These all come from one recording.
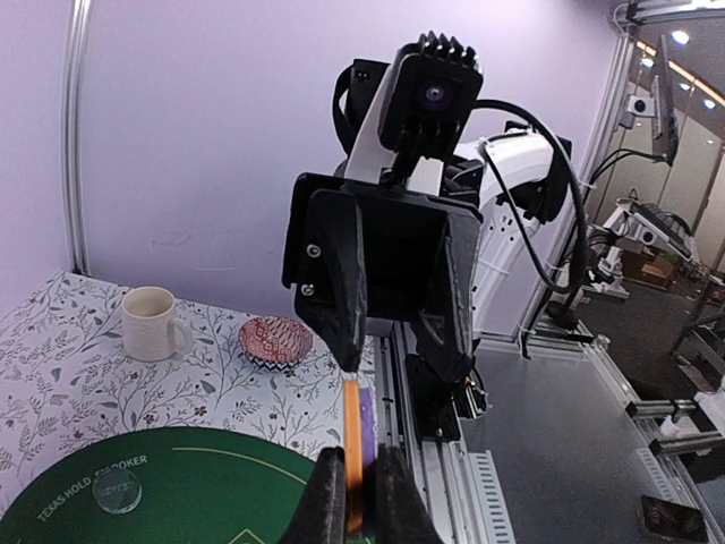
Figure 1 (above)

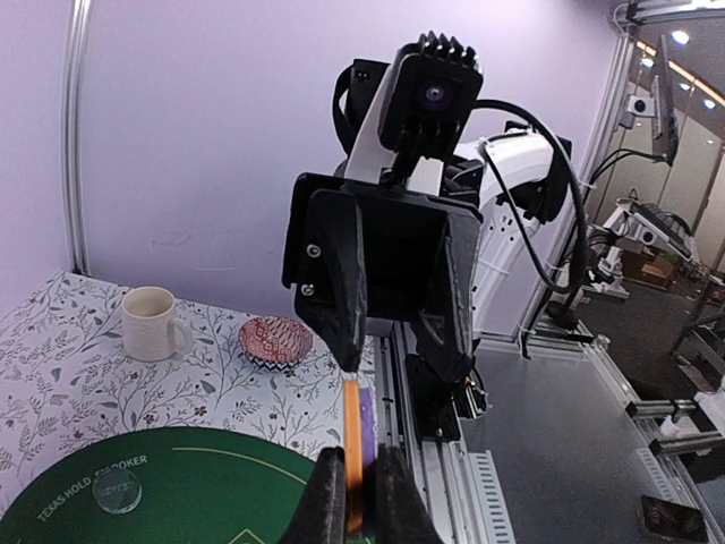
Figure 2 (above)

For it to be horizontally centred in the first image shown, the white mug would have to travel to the right.
